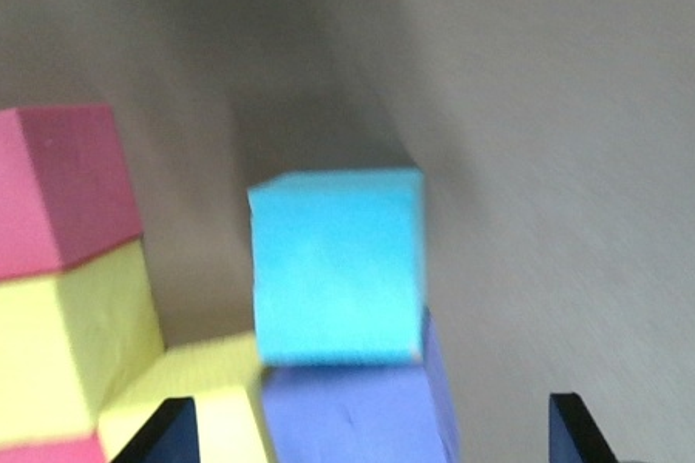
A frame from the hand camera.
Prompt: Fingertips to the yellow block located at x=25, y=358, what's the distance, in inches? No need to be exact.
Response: Roughly 5 inches.

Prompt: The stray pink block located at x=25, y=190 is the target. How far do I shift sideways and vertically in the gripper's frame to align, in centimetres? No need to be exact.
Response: Go 12 centimetres left and 5 centimetres up.

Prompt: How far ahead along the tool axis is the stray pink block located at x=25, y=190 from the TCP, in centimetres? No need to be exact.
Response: 5 centimetres forward.

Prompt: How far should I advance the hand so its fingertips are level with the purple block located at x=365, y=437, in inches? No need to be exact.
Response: 2 inches along the approach axis.

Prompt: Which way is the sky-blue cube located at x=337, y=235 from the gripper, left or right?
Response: left

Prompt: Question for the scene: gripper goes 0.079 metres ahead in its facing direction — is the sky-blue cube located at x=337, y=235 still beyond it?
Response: no

